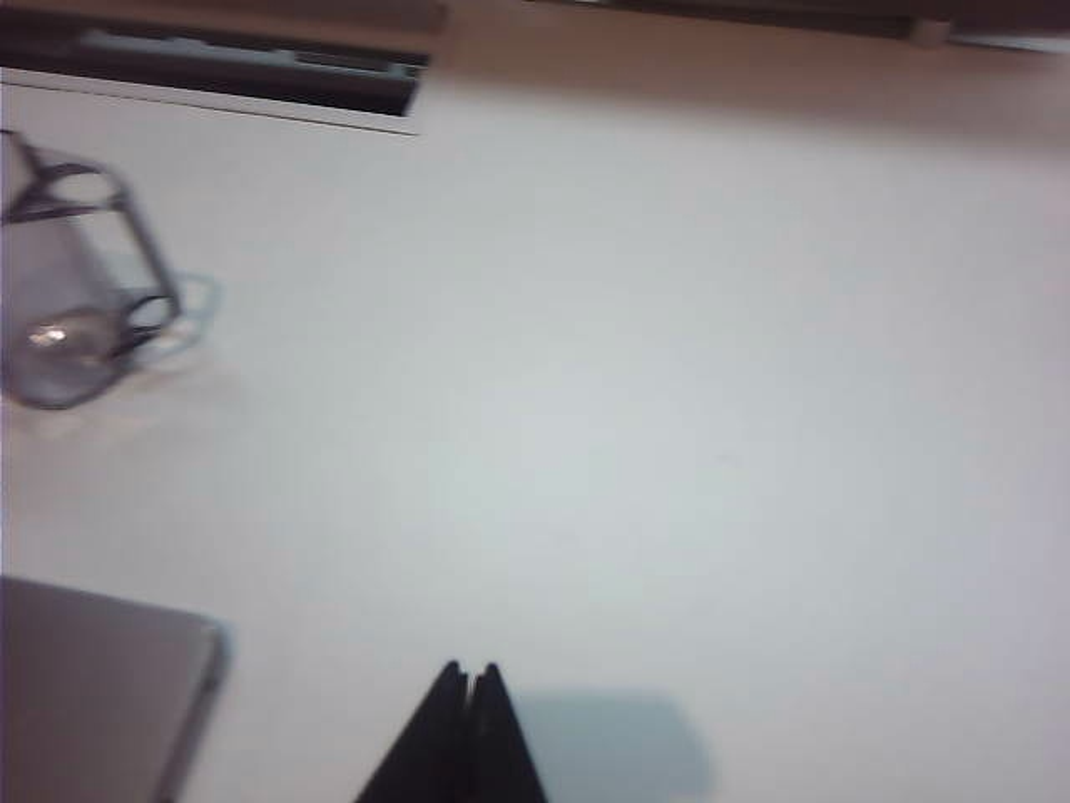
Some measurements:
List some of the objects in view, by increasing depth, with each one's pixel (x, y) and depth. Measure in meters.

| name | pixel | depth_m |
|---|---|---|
| silver laptop | [106, 700] | 0.264 |
| clear glass mug | [86, 283] | 0.335 |

